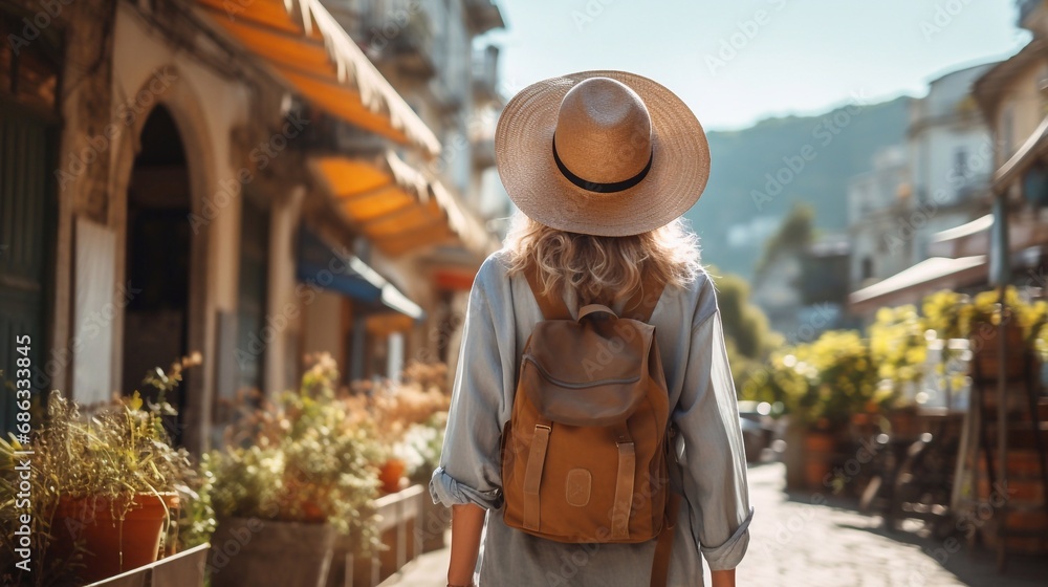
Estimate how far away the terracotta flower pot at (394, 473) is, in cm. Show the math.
Edge pixels: (392, 457), (392, 493)
True size ~ 21.6 cm
Size in the image = 493 - 457 = 36 px
Focal length ~ 1110 px
Depth = focal length * true size / size in the image = 1110 * 21.6 / 36 = 666.0 cm
